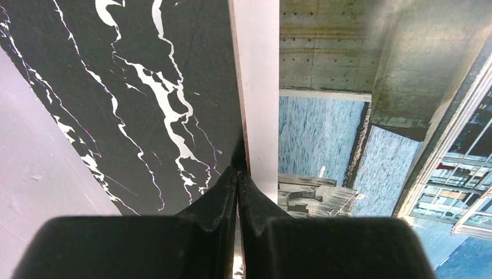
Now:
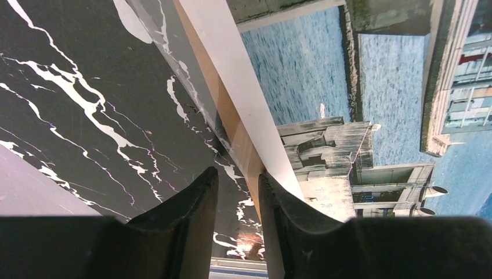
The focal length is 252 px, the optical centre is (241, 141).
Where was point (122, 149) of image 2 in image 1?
[181, 159]
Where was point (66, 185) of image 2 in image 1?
[100, 177]
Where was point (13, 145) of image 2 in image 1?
[70, 129]
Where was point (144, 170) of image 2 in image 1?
[192, 183]
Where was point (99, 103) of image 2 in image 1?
[184, 115]
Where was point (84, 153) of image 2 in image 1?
[139, 154]
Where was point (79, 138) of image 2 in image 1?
[143, 139]
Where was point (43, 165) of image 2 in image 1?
[88, 154]
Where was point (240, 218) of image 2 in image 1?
hidden
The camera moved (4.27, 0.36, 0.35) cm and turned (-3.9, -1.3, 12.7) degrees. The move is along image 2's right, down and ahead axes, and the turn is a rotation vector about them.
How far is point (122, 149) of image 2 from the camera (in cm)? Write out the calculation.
In image 1: (181, 159)
Lens distortion: small
Corrected for the turn = (181, 159) rotated by (3.9, 1.3, -12.7) degrees = (191, 154)
Shift in x = 191 - 122 = 69 px
Pixels from centre = 191 - 241 = -50 px
Depth = (focal length * move right - pixels from centre * move ahead) / shift = (252 * 4.27 - (-50) * 0.35) / 69 = (1076.04 - (-17.5)) / 69 = 1093.54 / 69 = 15.8 cm
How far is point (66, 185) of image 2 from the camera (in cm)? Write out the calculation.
In image 1: (100, 177)
Lens distortion: small
Corrected for the turn = (100, 177) rotated by (3.9, 1.3, -12.7) degrees = (118, 188)
Shift in x = 118 - 66 = 52 px
Pixels from centre = 118 - 241 = -123 px
Depth = (focal length * move right - pixels from centre * move ahead) / shift = (252 * 4.27 - (-123) * 0.35) / 52 = (1076.04 - (-43.05)) / 52 = 1119.09 / 52 = 21.5 cm
